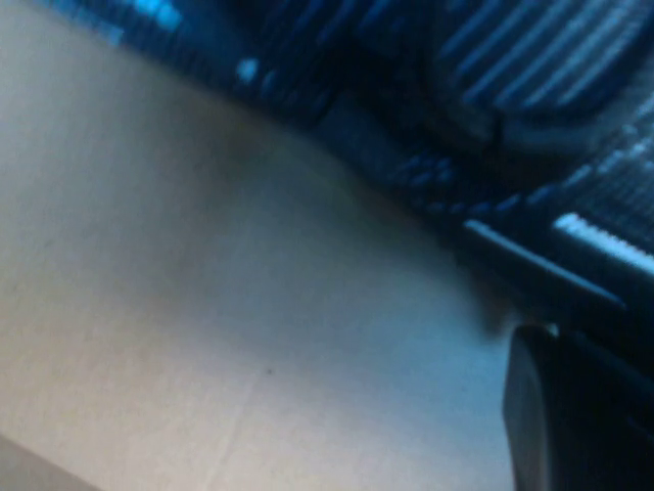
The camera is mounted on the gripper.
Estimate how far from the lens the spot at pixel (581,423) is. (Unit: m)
approx. 0.080 metres
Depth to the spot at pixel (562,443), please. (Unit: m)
approx. 0.077 metres
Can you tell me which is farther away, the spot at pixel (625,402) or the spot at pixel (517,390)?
the spot at pixel (517,390)
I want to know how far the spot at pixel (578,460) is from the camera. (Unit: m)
approx. 0.070 metres
